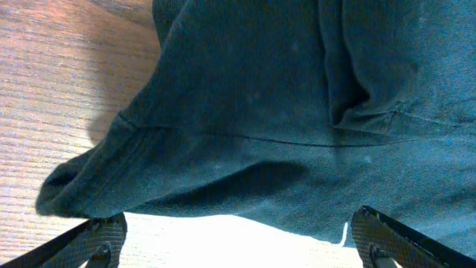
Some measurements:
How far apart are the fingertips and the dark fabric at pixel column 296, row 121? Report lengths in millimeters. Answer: The distance from the fingertips to the dark fabric at pixel column 296, row 121 is 51 millimeters.
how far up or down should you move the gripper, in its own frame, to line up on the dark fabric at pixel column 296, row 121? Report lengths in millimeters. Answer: The up/down move of the end effector in its own frame that lines it up with the dark fabric at pixel column 296, row 121 is 28 millimeters up.
